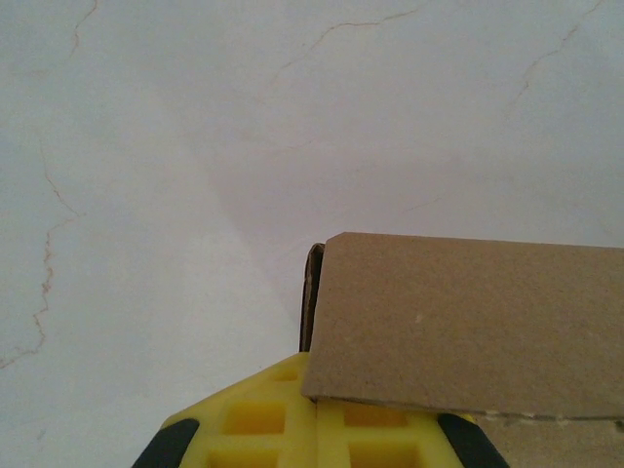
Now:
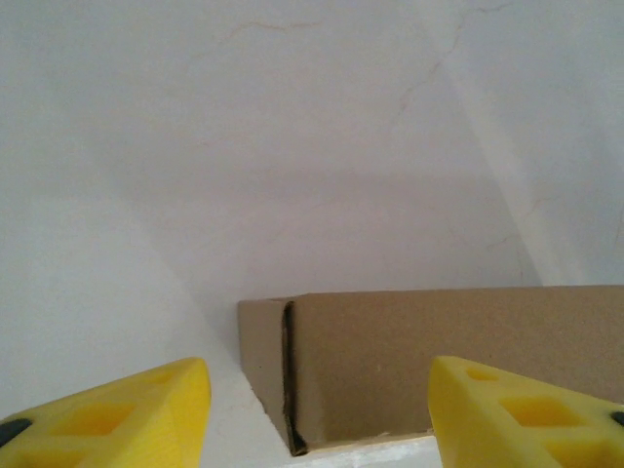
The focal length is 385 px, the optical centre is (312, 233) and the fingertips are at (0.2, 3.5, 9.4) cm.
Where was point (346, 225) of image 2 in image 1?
[453, 225]
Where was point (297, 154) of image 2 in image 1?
[393, 150]
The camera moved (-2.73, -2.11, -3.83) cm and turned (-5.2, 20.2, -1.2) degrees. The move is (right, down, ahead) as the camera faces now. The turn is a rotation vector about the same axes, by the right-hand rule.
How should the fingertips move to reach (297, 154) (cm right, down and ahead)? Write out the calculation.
In image 1: (393, 150)
Lens distortion: small
Without the rotation = (393, 150) rotated by (5.2, -20.2, 1.2) degrees = (258, 114)
Disparity in y = 114 - 154 = -40 px
Pixels from centre = 114 - 233 = -119 px
Depth = (focal length * move down - pixels from centre * move ahead) / disparity = (385 * (-2.11) - (-119) * (-3.83)) / (-40) = (-812.35 - 455.77) / (-40) = -1268.12 / (-40) = 31.7 cm
Right of the camera = (x - centre x) * depth / focal length = (297 - 312) * 31.7 / 385 = -1.2 cm
Down from the camera = (y - centre y) * depth / focal length = (154 - 233) * 31.7 / 385 = -6.5 cm
Offset = (right, down, depth) - fingertips = (-1.2, -6.5, 31.7) - (0.2, 3.5, 9.4) = (-1.4, -10.0, 22.3) cm
Between the fingers? no
